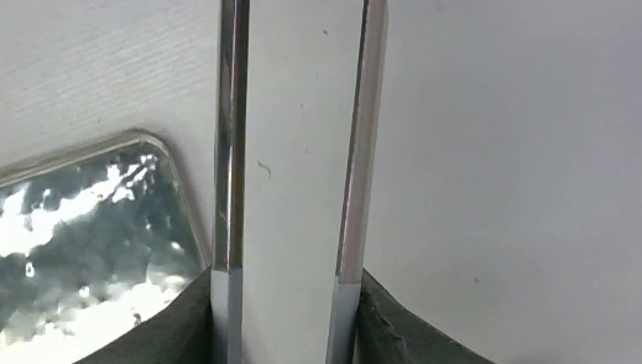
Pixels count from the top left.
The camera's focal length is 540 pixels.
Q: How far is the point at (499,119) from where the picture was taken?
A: Around 30.5cm.
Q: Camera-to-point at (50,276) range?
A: Around 29.7cm.
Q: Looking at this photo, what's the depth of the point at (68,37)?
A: Around 29.4cm.
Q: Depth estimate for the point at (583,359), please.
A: Around 31.3cm.
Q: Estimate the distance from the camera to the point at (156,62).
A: Around 29.7cm.
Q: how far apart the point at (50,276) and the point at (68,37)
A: Around 13.6cm.
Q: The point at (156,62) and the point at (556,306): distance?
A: Around 26.6cm.
